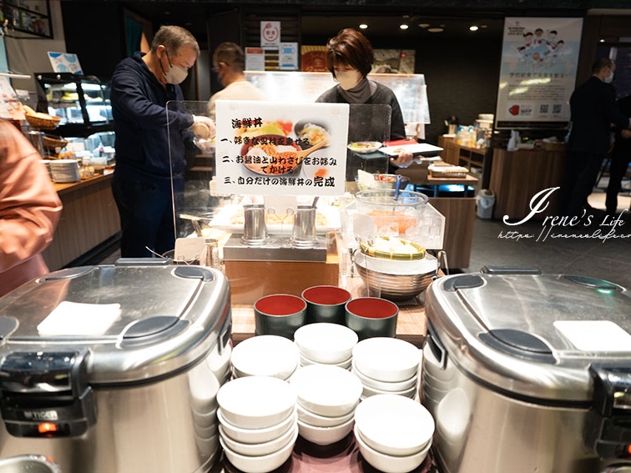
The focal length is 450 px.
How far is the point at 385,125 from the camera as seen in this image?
141cm

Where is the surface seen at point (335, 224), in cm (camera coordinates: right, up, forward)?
(6, 4, 141)

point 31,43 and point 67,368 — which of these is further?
point 31,43

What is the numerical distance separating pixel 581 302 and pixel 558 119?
240 inches

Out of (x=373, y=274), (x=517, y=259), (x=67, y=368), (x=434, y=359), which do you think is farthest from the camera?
(x=517, y=259)

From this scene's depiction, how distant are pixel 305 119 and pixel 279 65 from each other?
491 centimetres

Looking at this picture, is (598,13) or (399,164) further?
(598,13)

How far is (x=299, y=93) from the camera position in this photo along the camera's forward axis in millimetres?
4598

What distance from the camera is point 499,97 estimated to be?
585cm

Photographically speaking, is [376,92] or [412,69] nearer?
[376,92]

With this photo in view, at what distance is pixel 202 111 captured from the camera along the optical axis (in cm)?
133

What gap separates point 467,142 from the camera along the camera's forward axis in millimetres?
7918

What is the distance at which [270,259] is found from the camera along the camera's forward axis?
4.16 feet

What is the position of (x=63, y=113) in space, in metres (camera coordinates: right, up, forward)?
(-2.53, 1.24, 4.50)

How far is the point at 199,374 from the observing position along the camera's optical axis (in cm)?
72

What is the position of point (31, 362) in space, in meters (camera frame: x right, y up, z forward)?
(-0.39, -0.17, 0.62)

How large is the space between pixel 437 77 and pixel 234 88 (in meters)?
8.30

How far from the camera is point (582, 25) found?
5676mm

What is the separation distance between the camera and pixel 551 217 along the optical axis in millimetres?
6084

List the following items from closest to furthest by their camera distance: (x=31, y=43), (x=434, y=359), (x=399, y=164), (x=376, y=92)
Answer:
(x=434, y=359), (x=399, y=164), (x=376, y=92), (x=31, y=43)

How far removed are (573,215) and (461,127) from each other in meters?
3.56

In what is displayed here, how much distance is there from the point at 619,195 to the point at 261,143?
8267 millimetres

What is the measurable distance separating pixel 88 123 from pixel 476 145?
19.0ft
